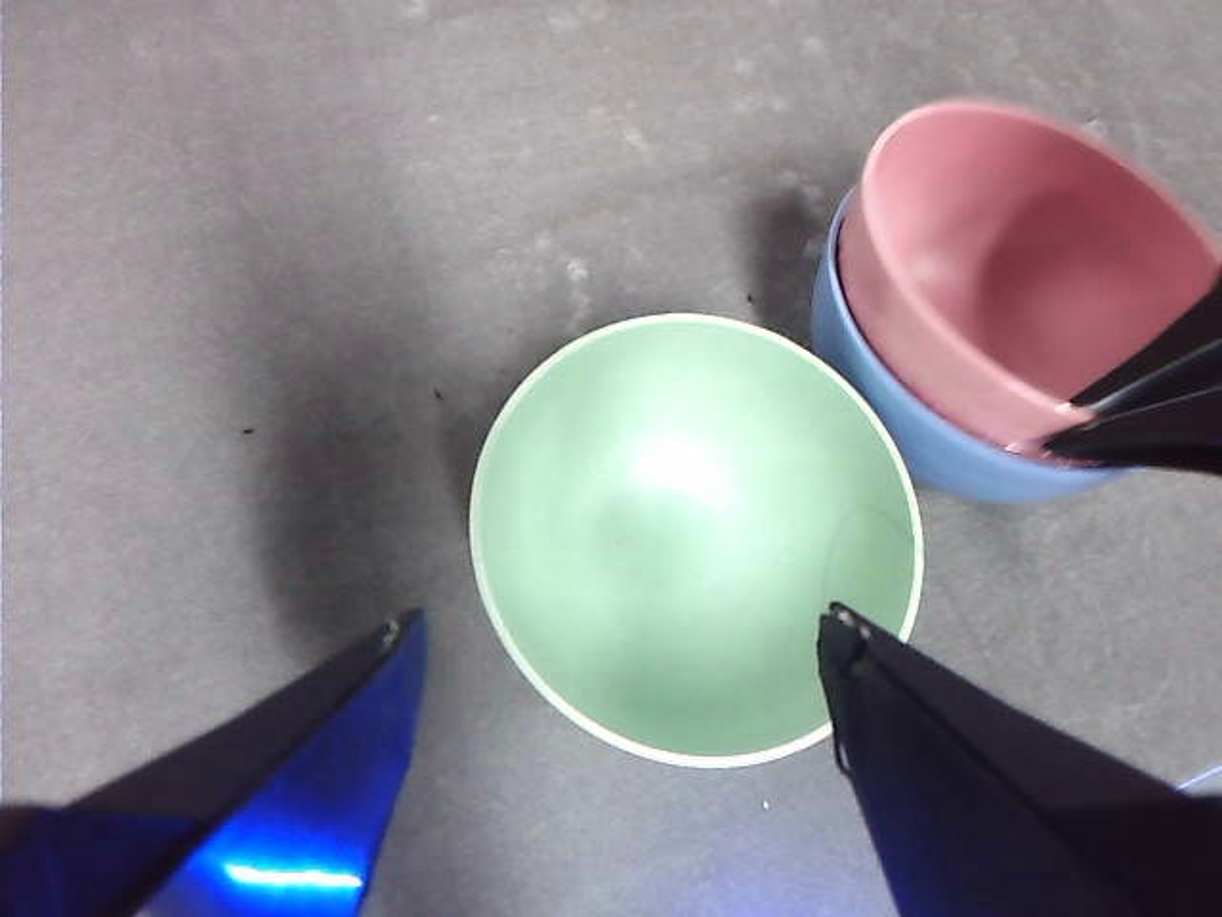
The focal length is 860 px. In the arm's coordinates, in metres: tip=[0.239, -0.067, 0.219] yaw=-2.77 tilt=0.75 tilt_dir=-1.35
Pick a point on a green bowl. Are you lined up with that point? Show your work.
Green bowl: pixel (690, 486)
Going straight down, the gripper lands at: (552, 757)
Error right in the image ≈ 0.053 m
Error up in the image ≈ 0.104 m
Image right, in the arm's axes = (cos(yaw), sin(yaw)) = (cos(-2.77), sin(-2.77)) = (-0.932, -0.363)
Image up, in the arm's axes = (-sin(yaw), cos(yaw)) = (0.363, -0.932)
Move = error right · image right + error up · image up = 0.053 · (-0.932, -0.363) + 0.104 · (0.363, -0.932) = (-0.012, -0.116) m
Target = tip + move = (0.239, -0.067) + (-0.012, -0.116) = (0.227, -0.183) m
Distance to move = √((-0.012)² + (-0.116)²) = 0.117 m
Lined up (within 0.02 m)? 0.117 ≥ 0.02, so no
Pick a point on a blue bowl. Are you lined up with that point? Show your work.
Blue bowl: pixel (948, 459)
Going straight down, the gripper lands at: (552, 757)
Error right in the image ≈ 0.133 m
Error up in the image ≈ 0.096 m
Image right, in the arm's axes = (cos(yaw), sin(yaw)) = (cos(-2.77), sin(-2.77)) = (-0.932, -0.363)
Image up, in the arm's axes = (-sin(yaw), cos(yaw)) = (0.363, -0.932)
Move = error right · image right + error up · image up = 0.133 · (-0.932, -0.363) + 0.096 · (0.363, -0.932) = (-0.089, -0.138) m
Target = tip + move = (0.239, -0.067) + (-0.089, -0.138) = (0.150, -0.205) m
Distance to move = √((-0.089)² + (-0.138)²) = 0.164 m
Lined up (within 0.02 m)? 0.164 ≥ 0.02, so no
